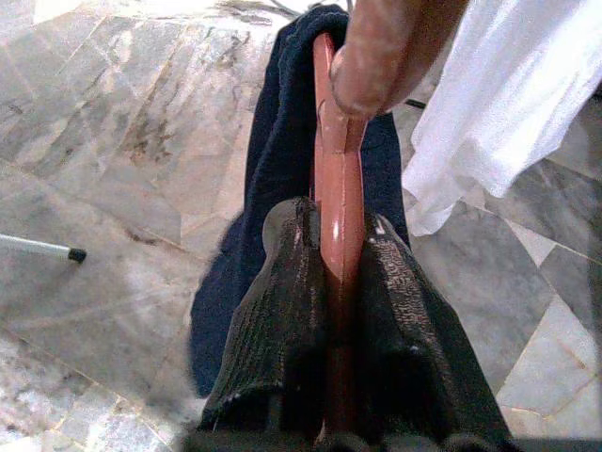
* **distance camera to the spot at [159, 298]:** 827mm.
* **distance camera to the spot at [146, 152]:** 1051mm.
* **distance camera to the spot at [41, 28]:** 1355mm.
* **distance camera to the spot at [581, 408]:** 780mm.
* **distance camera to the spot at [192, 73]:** 1260mm.
